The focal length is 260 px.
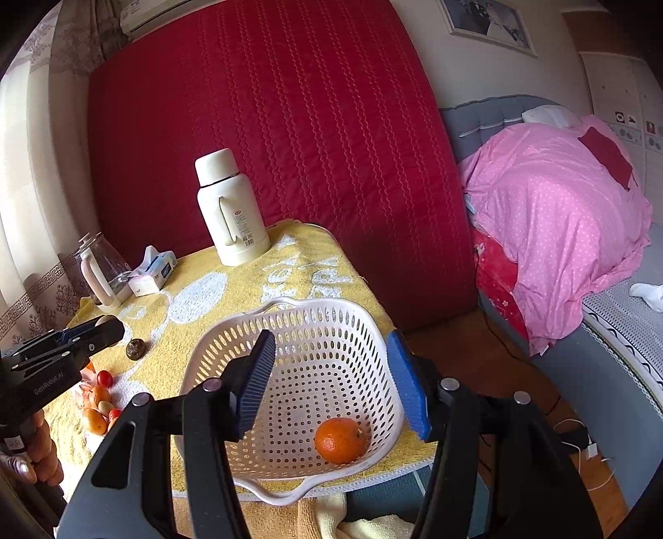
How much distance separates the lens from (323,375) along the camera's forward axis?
9.79 inches

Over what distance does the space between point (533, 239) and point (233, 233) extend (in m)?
0.955

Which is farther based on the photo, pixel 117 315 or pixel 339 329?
pixel 117 315

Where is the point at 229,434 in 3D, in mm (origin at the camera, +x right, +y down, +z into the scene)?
(-30, 50, 62)

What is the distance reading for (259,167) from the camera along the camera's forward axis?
95.6 cm

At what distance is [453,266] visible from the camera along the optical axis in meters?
1.111

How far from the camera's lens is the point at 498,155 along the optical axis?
100.7 cm

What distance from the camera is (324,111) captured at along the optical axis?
0.919 m

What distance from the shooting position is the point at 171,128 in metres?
0.850

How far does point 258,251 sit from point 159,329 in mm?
270

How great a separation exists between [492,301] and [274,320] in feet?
3.691

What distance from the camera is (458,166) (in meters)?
1.171

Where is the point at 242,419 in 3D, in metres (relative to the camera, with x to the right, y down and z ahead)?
(-0.028, 0.047, 0.069)

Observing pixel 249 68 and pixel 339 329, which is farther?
pixel 249 68

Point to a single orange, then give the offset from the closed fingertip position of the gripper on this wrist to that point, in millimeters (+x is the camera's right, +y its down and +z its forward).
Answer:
[341, 439], offset (9, 88, 31)

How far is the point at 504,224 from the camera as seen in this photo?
0.887m

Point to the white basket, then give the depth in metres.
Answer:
(289, 398), 0.231 metres

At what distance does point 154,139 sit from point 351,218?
98.9cm

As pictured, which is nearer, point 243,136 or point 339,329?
point 339,329
